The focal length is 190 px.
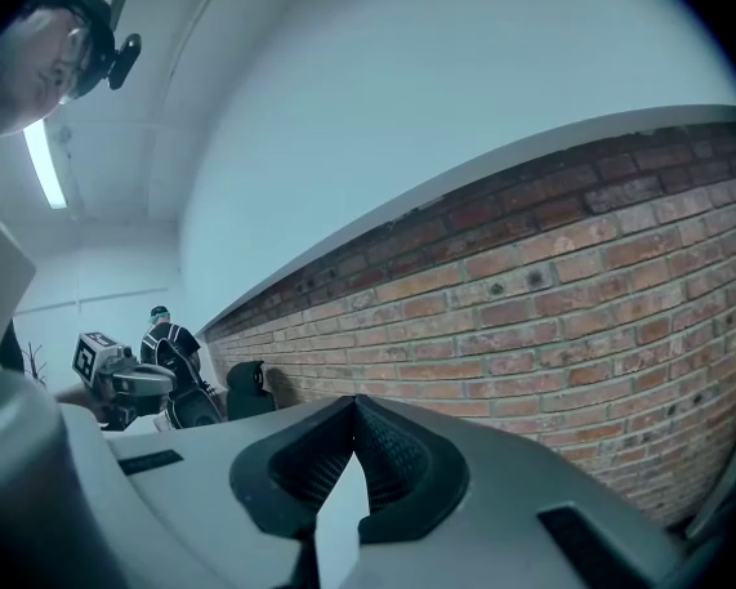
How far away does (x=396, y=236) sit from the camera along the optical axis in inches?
20.21

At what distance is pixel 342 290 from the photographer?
63.9cm

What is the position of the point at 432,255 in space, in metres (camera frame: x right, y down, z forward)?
(0.159, -0.096, 0.469)

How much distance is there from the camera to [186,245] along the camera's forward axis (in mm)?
1589

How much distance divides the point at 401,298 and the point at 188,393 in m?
1.739

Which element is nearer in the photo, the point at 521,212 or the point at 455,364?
the point at 521,212

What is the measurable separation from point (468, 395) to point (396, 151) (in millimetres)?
586

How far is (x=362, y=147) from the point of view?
375 millimetres

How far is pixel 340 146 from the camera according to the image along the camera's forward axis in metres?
0.404

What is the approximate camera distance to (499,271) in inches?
15.31

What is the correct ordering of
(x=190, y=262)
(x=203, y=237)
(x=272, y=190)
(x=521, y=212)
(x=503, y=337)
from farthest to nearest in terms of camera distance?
(x=190, y=262) → (x=203, y=237) → (x=272, y=190) → (x=503, y=337) → (x=521, y=212)

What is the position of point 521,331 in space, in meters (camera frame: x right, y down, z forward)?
(0.341, 0.080, 0.372)

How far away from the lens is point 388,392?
57.8 cm

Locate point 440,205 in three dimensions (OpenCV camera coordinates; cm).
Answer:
(17.6, -21.5, 44.1)

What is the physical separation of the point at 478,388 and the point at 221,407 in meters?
2.290

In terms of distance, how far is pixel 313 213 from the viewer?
18.72 inches

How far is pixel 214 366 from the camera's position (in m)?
1.969

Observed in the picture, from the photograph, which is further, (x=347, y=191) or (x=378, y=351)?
(x=378, y=351)

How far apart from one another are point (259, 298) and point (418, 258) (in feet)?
2.865

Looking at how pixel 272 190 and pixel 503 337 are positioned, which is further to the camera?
pixel 272 190

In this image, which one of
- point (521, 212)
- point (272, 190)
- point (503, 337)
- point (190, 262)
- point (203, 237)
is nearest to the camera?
point (521, 212)

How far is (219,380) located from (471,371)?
8.806 ft

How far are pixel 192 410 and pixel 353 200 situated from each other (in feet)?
5.995
